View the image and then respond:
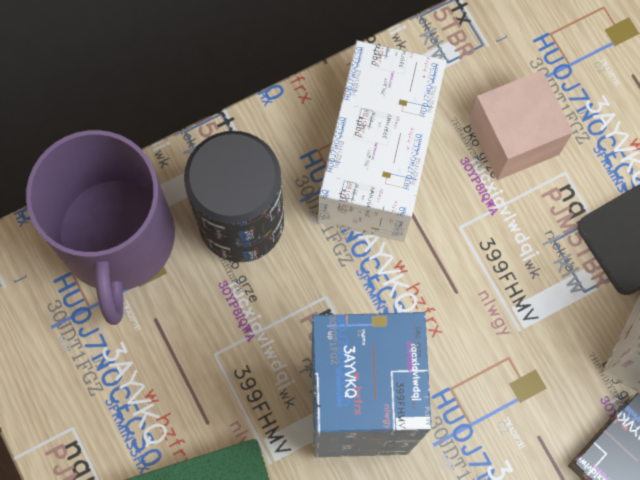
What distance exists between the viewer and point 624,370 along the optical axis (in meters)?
0.894

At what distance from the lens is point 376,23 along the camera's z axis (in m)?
1.709

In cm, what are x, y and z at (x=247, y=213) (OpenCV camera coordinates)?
(-4.9, -1.8, 83.7)

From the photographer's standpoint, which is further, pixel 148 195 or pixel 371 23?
pixel 371 23

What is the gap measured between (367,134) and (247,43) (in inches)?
26.94

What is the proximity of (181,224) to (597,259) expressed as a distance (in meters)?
0.320

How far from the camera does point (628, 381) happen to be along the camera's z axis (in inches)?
36.07

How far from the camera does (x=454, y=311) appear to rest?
94.6cm

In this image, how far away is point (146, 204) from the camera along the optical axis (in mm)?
960

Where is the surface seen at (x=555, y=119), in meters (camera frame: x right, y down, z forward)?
(0.175, -0.090, 0.928)

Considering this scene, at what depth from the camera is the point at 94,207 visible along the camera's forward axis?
3.147 ft

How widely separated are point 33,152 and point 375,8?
48.7cm

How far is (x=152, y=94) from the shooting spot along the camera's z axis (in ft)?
5.082

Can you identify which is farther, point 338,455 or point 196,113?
point 196,113

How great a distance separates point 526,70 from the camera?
0.995m

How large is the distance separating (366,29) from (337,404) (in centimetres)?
104.6

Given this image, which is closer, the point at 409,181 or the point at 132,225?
the point at 409,181
